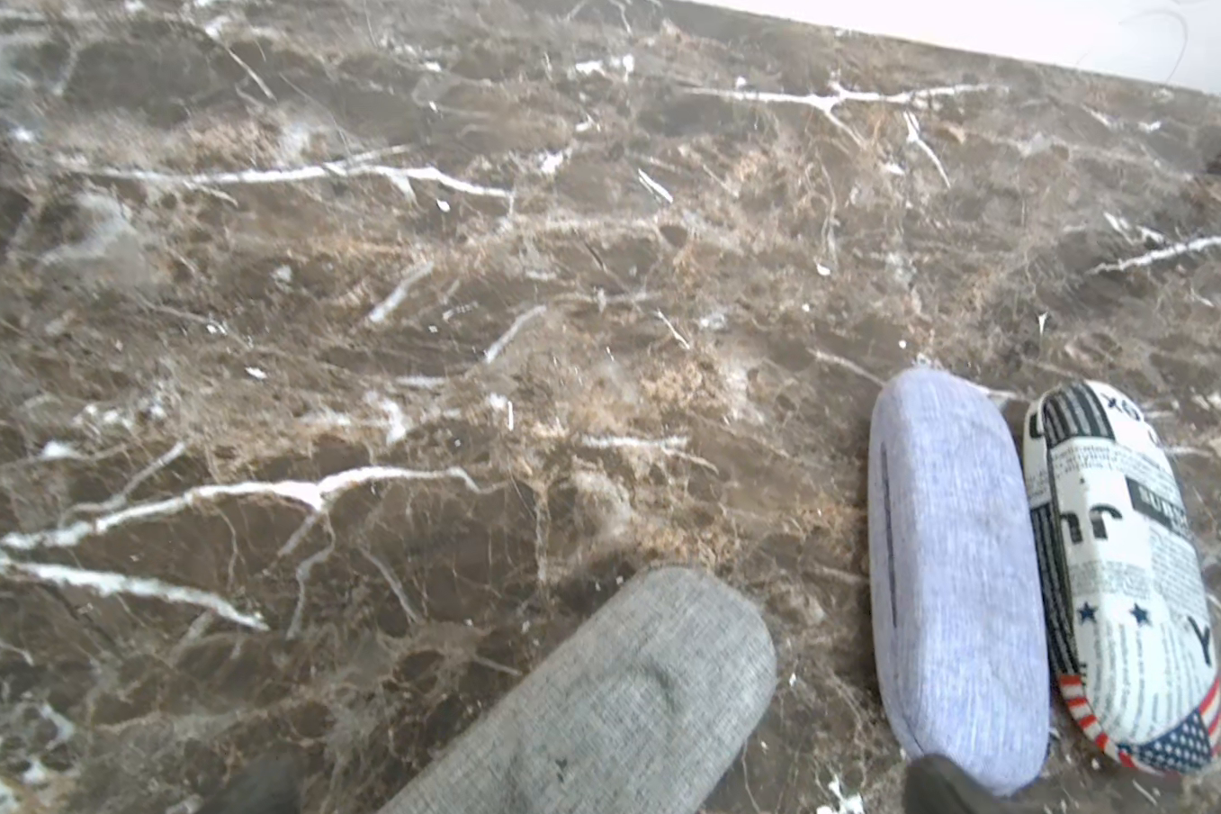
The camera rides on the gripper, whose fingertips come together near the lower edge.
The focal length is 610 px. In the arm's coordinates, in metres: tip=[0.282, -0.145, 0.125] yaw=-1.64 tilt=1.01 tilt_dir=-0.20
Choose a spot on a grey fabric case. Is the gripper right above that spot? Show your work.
Grey fabric case: at (555, 779)
Spot straight below the gripper: (536, 807)
Offset right in the picture: about 0.005 m
Offset up in the picture: about 0.007 m
Picture right, in the arm's axes = (cos(yaw), sin(yaw)) = (cos(-1.64), sin(-1.64)) = (-0.069, -0.998)
Picture up, in the arm's axes = (-sin(yaw), cos(yaw)) = (0.998, -0.069)
Move = offset right * picture right + offset up * picture up = 0.005 * (-0.069, -0.998) + 0.007 * (0.998, -0.069) = (0.007, -0.005) m
Target = tip + move = (0.282, -0.145) + (0.007, -0.005) = (0.289, -0.150) m
Distance to move = sqrt(0.007^2 + (-0.005)^2) = 0.009 m
Lined up (within 0.02 m)? 0.009 < 0.02, so yes
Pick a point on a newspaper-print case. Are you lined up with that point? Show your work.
Newspaper-print case: at (1112, 565)
Spot straight below the gripper: (536, 807)
Offset right in the picture: about 0.221 m
Offset up in the picture: about 0.077 m
Picture right, in the arm's axes = (cos(yaw), sin(yaw)) = (cos(-1.64), sin(-1.64)) = (-0.069, -0.998)
Picture up, in the arm's axes = (-sin(yaw), cos(yaw)) = (0.998, -0.069)
Move = offset right * picture right + offset up * picture up = 0.221 * (-0.069, -0.998) + 0.077 * (0.998, -0.069) = (0.062, -0.226) m
Target = tip + move = (0.282, -0.145) + (0.062, -0.226) = (0.344, -0.371) m
Distance to move = sqrt(0.062^2 + (-0.226)^2) = 0.234 m
Lined up (within 0.02 m)? 0.234 >= 0.02, so no
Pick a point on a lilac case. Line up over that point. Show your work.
Lilac case: at (951, 565)
Spot straight below the gripper: (536, 807)
Offset right in the picture: about 0.146 m
Offset up in the picture: about 0.072 m
Picture right, in the arm's axes = (cos(yaw), sin(yaw)) = (cos(-1.64), sin(-1.64)) = (-0.069, -0.998)
Picture up, in the arm's axes = (-sin(yaw), cos(yaw)) = (0.998, -0.069)
Move = offset right * picture right + offset up * picture up = 0.146 * (-0.069, -0.998) + 0.072 * (0.998, -0.069) = (0.062, -0.151) m
Target = tip + move = (0.282, -0.145) + (0.062, -0.151) = (0.344, -0.296) m
Distance to move = sqrt(0.062^2 + (-0.151)^2) = 0.163 m
Already lined up (within 0.02 m)? 0.163 >= 0.02, so no
